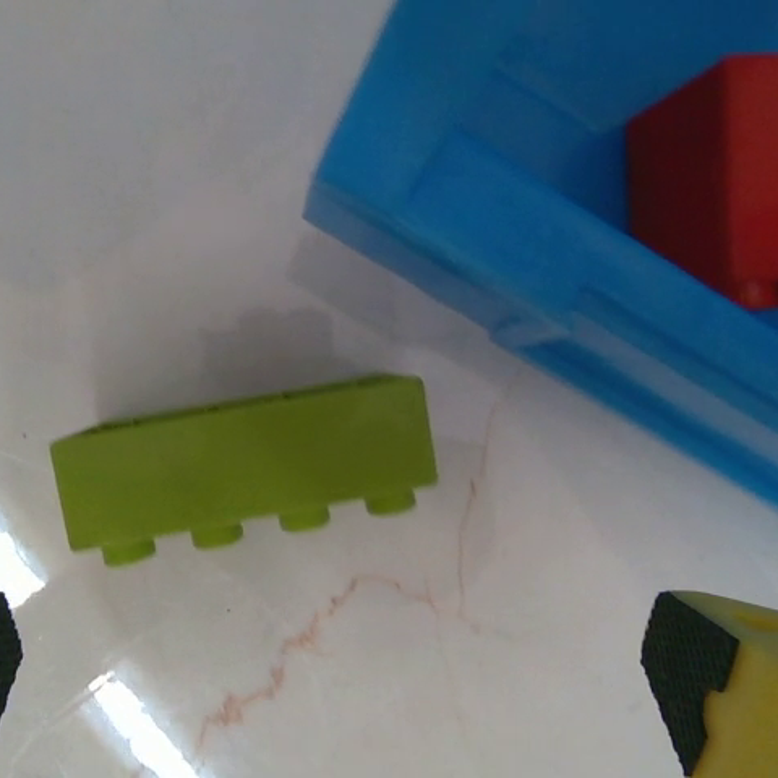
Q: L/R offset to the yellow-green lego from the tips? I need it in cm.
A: 1.4 cm to the left.
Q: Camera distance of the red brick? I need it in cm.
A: 10.7 cm.
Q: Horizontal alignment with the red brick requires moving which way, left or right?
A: Right.
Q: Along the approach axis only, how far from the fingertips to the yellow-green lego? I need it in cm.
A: 2.0 cm.
